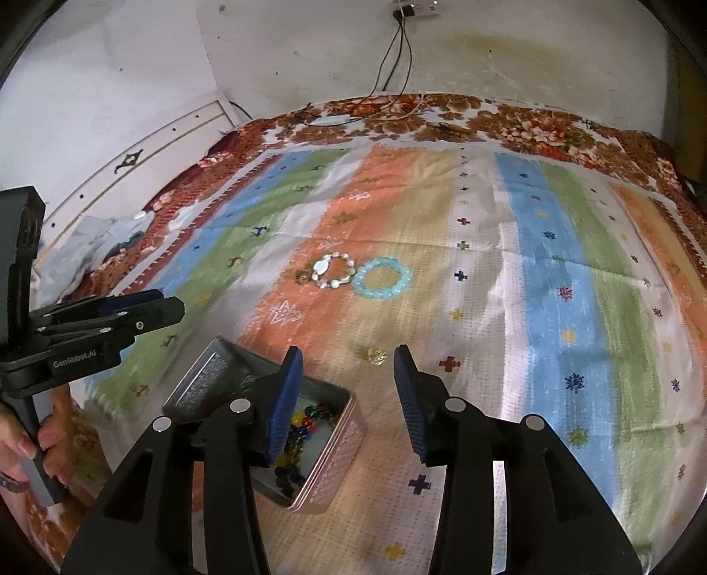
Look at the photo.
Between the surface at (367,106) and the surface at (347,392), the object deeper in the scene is the surface at (367,106).
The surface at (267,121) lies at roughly 96.3 cm from the camera.
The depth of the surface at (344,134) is 77.2 cm.
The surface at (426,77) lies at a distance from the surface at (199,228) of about 91.1 cm.
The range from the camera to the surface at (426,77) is 74.2 cm.
